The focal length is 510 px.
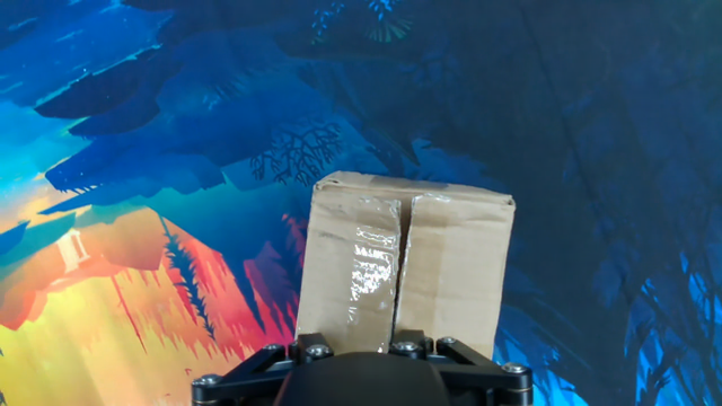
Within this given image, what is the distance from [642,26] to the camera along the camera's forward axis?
0.398m

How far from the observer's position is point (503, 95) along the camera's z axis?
405 millimetres

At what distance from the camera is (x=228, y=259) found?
42.2cm

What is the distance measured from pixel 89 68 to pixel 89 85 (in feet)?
0.044

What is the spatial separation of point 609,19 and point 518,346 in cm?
27.0

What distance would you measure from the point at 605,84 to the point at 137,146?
0.377 metres

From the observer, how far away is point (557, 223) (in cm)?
41.3

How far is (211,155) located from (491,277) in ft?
0.866

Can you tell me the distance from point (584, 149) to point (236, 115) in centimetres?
28.0

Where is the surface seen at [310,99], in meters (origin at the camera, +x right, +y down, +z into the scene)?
(-0.044, -0.089, 0.409)

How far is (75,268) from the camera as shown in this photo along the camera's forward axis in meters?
0.425

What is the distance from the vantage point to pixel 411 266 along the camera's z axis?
0.218 meters

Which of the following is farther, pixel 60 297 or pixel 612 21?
pixel 60 297

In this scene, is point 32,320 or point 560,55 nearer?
point 560,55

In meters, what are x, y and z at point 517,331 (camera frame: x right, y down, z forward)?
(0.125, 0.100, 0.421)

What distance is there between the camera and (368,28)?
0.403 m

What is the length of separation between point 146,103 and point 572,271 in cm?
37.1

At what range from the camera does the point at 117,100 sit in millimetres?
413

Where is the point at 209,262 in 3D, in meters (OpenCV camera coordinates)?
(-0.129, 0.043, 0.423)

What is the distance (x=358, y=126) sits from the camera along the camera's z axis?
0.410 metres
